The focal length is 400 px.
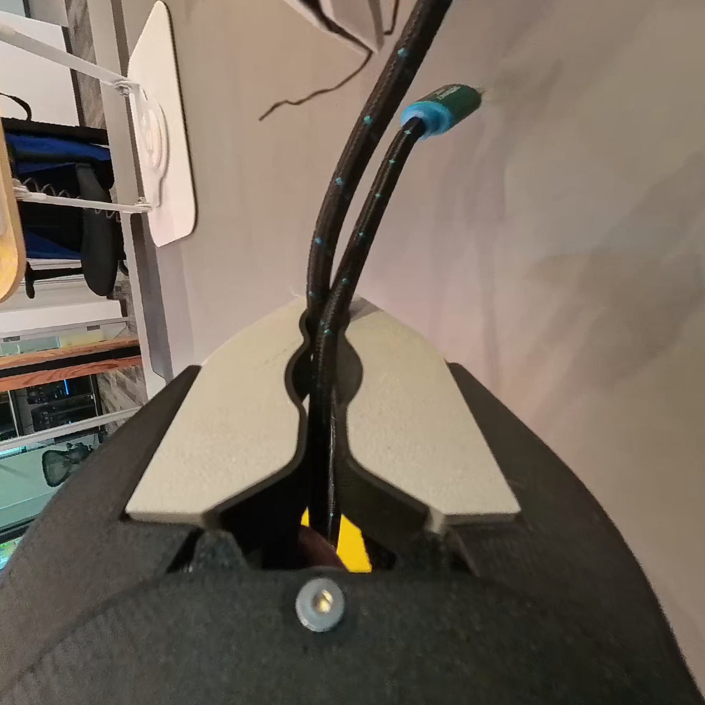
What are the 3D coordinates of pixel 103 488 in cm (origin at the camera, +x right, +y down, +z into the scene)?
(-4.2, 2.3, 6.5)

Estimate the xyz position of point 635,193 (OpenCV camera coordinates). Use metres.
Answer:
(0.089, -0.052, 0.131)

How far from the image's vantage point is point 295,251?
0.899 feet

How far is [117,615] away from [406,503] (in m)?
0.04

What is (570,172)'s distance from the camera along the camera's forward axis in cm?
14.2

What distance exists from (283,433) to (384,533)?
0.083 feet

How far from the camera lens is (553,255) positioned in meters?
0.15

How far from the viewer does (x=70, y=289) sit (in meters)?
3.69

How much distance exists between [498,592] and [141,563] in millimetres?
49

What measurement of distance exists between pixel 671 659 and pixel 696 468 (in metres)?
0.11

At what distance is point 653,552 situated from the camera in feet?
0.50

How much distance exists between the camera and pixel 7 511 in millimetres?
4556

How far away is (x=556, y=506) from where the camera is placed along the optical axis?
2.68 inches

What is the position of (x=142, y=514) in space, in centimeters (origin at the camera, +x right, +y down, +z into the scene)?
(-3.4, 2.5, 6.2)

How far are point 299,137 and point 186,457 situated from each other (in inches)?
9.33

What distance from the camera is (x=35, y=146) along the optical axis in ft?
5.12

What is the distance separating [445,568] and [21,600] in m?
0.06

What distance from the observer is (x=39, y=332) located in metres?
3.27
